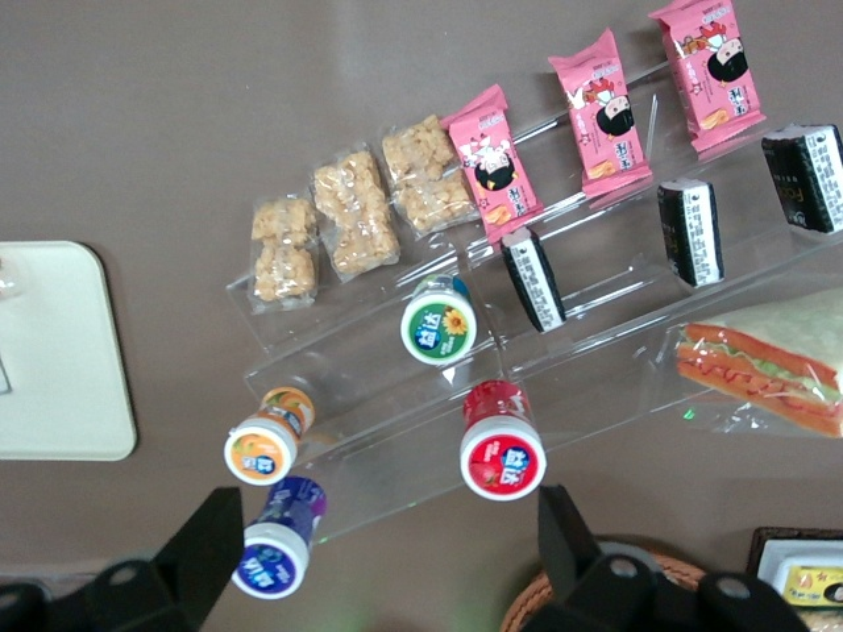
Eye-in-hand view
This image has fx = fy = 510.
Prompt: Which direction in the camera image, right or left, would you advise sending the gripper so it ends up farther from the red-lidded bottle at (501, 452)?
Response: left

Prompt: Reading the picture upward from its lower edge, which comes last, the red-lidded bottle at (501, 452) or the green gum?
Response: the green gum

